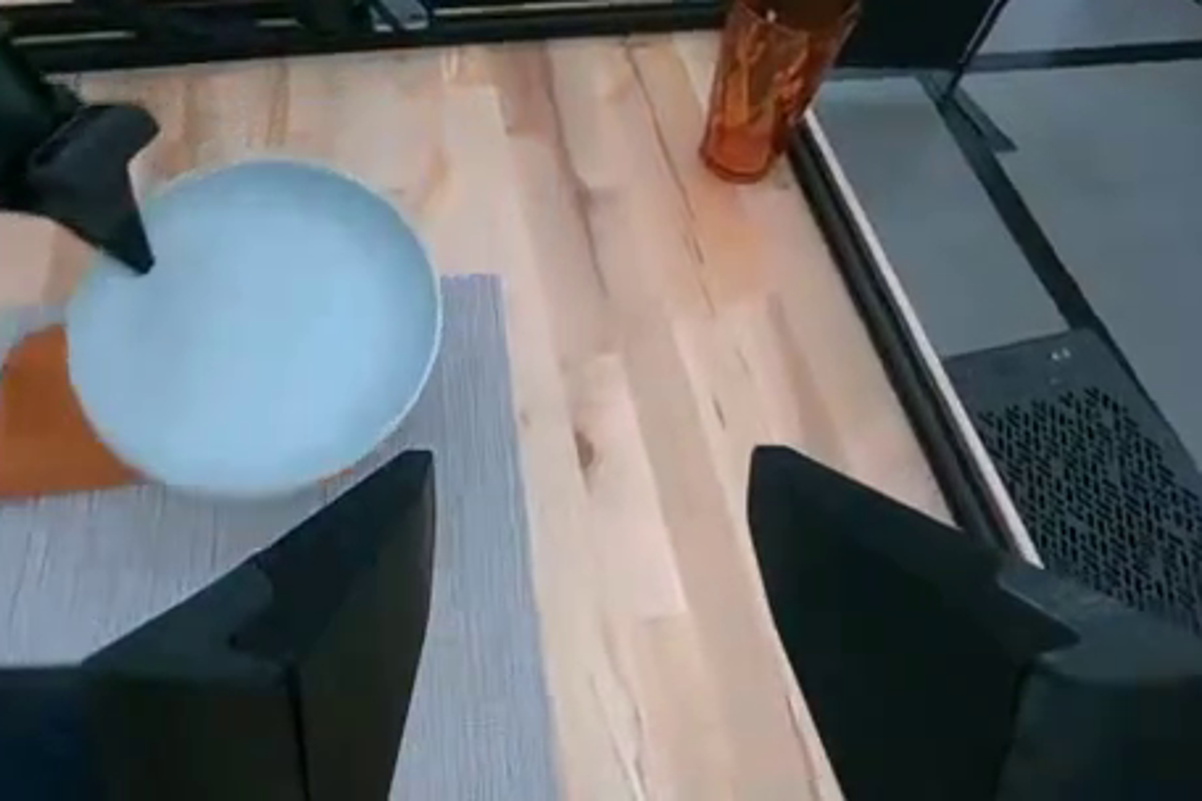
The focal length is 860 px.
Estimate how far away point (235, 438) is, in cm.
44.3
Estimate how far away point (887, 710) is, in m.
0.074
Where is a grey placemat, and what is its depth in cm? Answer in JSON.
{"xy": [43, 575], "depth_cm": 48.9}
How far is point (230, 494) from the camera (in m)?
0.417
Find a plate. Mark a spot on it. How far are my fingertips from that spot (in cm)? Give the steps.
Where the fingertips would meet: pixel (591, 475), depth ≈ 10.9 cm
Plate: pixel (254, 351), depth ≈ 47.0 cm
Ahead = object depth - fingertip depth = 47.0 - 10.9 = 36.1 cm
Right of the fingertips ≈ -15.0 cm
Down from the fingertips ≈ -0.7 cm
Straight-line distance = √(ahead² + right² + down²) = √(36.1² + (-15.0)² + (-0.7)²) = 39.1 cm
